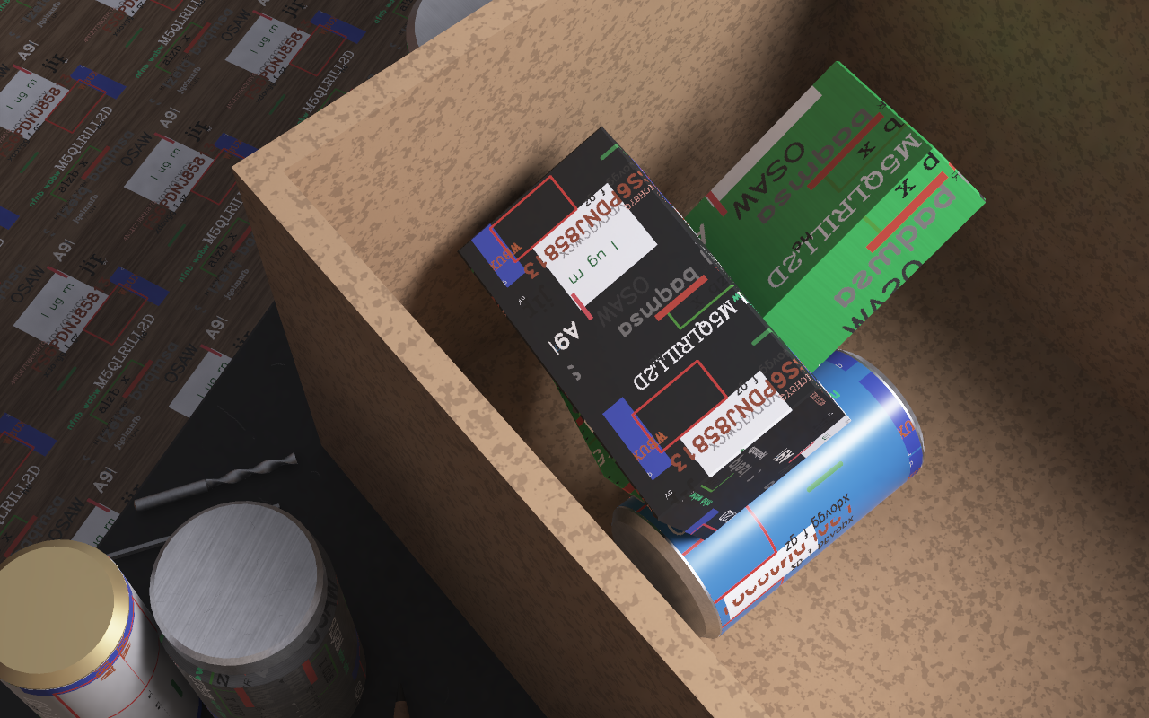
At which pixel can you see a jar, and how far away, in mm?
(257, 616), 564 mm

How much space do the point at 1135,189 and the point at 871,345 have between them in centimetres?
15.1

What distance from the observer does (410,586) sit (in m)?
0.696

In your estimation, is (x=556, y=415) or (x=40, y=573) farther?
(x=556, y=415)

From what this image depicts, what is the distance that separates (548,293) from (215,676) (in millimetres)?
182

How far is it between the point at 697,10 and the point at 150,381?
1156 mm

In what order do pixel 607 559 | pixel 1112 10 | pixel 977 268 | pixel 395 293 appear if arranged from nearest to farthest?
pixel 607 559, pixel 1112 10, pixel 395 293, pixel 977 268

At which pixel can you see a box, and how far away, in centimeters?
(651,338), 59.1 centimeters

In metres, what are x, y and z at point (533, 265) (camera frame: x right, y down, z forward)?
(-0.015, -0.035, 0.613)

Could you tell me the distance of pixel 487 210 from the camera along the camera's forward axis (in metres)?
0.645

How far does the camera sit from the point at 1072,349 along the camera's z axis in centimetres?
73.9

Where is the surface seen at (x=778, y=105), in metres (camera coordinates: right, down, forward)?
(0.096, -0.119, 0.764)

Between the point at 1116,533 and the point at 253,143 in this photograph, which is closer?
the point at 1116,533

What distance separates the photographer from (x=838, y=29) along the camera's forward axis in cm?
73.8

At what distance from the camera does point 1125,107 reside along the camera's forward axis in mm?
614

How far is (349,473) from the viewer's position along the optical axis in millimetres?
709

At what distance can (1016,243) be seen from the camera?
72.5 cm

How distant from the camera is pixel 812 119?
63.8 centimetres

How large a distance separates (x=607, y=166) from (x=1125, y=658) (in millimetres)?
301
